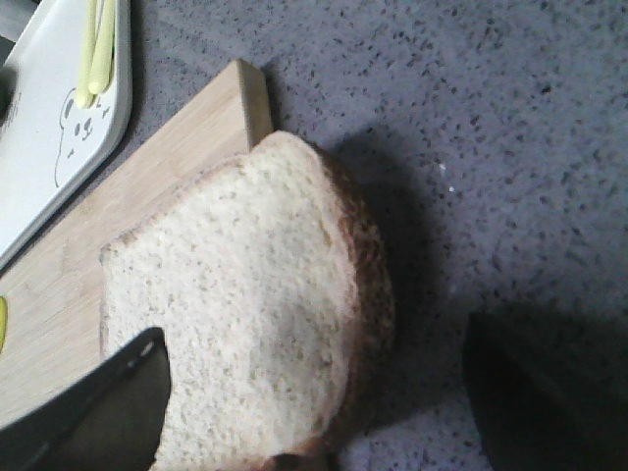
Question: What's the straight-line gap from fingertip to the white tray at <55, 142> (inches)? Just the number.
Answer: 14.7

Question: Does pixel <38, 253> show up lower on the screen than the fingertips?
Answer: no

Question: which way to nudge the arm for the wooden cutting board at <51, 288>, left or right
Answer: left

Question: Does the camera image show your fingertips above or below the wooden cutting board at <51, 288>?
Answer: below

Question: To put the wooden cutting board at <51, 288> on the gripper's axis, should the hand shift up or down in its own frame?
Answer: down

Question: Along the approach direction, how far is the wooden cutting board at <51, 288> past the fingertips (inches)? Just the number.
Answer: 6.8

